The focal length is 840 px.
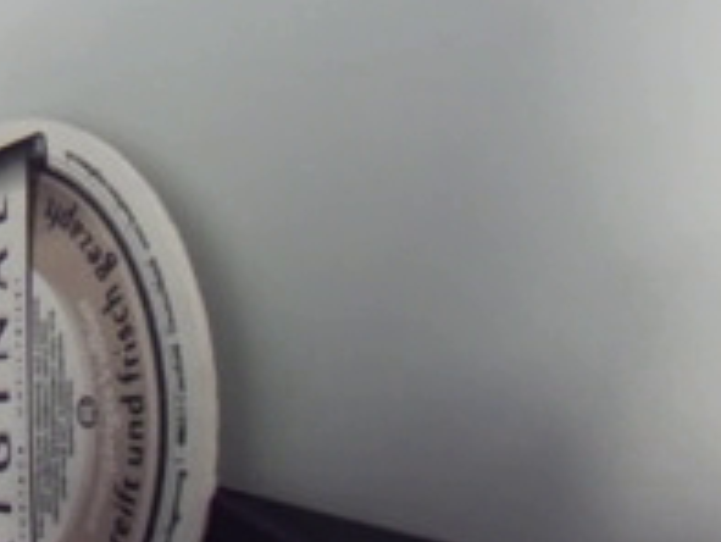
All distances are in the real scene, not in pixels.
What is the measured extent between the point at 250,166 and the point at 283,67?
15mm

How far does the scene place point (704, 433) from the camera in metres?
0.094

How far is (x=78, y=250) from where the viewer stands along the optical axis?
0.489 feet

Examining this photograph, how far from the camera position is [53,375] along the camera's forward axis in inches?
5.91

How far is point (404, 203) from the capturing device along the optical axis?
0.361 feet

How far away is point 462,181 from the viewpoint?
0.352 ft

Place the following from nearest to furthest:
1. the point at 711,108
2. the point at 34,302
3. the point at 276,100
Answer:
the point at 711,108
the point at 276,100
the point at 34,302

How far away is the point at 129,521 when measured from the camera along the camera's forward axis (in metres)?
0.133

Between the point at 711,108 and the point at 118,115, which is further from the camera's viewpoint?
the point at 118,115

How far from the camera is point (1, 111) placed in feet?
0.454

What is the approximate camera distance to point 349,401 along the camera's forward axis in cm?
11.1

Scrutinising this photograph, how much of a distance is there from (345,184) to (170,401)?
0.145ft

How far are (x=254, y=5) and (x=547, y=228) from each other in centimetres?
5.4

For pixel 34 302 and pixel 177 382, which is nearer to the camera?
pixel 177 382

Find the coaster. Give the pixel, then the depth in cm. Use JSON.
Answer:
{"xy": [38, 419], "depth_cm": 15.0}

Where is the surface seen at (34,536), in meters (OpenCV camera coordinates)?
(-0.056, 0.048, 0.135)

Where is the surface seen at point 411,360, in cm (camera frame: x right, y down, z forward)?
(0.7, 1.1, 10.8)

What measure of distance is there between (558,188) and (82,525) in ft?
0.316
